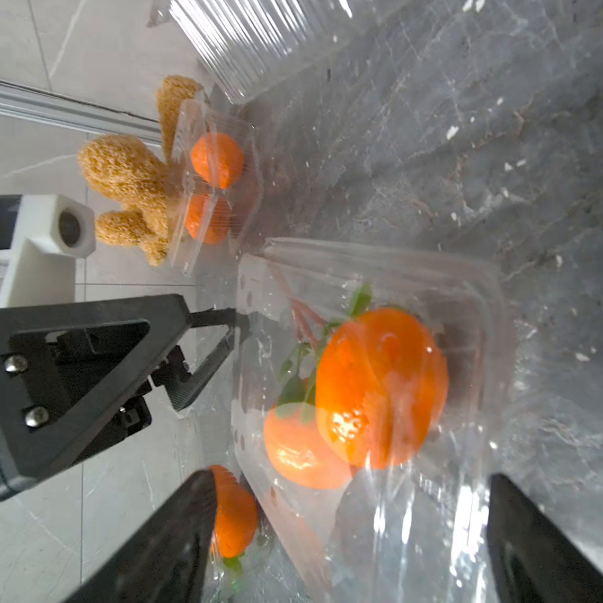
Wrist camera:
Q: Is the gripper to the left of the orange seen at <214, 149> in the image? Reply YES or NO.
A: NO.
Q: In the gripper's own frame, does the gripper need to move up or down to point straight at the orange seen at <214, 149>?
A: Up.
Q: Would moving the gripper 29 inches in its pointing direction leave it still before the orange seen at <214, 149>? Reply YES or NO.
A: NO.
